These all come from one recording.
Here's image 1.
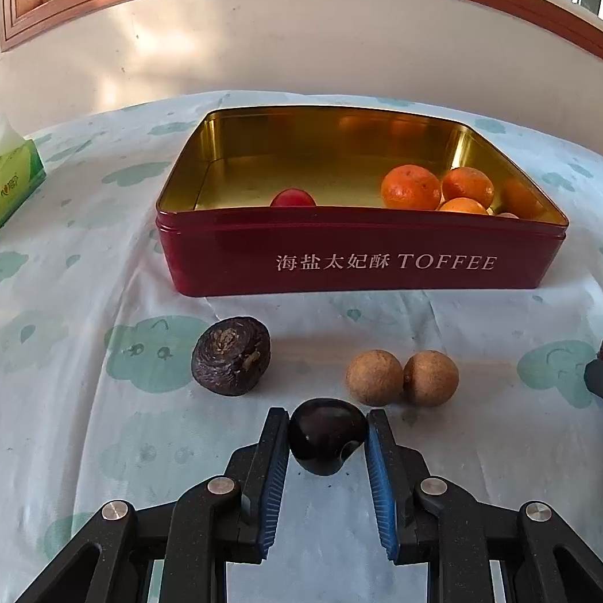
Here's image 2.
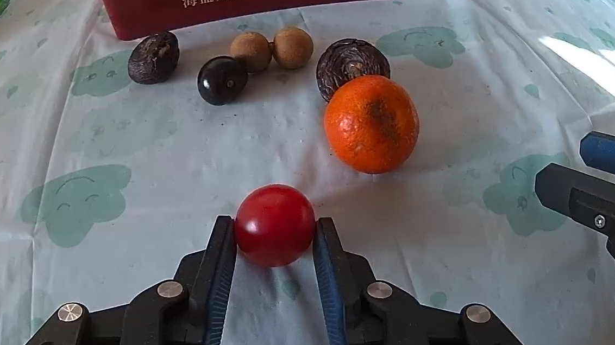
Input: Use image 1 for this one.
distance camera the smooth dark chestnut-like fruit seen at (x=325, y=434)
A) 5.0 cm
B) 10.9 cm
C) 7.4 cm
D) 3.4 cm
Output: B
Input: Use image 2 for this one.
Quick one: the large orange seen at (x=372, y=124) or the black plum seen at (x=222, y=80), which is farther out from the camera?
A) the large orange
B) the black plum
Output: B
